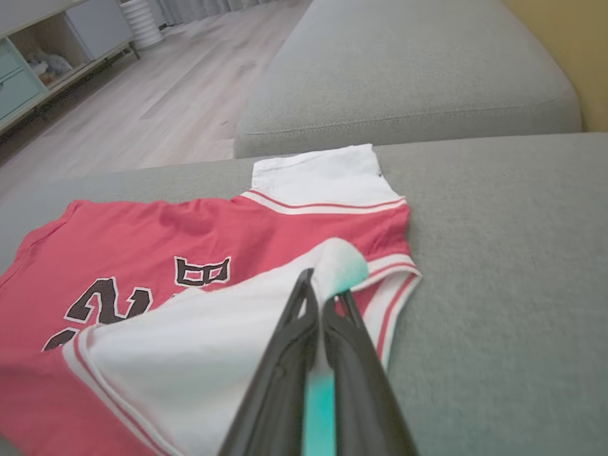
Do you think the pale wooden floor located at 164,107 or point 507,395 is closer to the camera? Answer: Point 507,395.
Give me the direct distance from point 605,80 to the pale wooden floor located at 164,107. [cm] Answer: 182.9 cm.
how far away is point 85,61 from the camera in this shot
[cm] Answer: 230.6 cm.
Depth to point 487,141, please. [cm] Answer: 32.1 cm.
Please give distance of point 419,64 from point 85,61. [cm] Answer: 264.5 cm.
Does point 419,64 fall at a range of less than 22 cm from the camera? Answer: No.
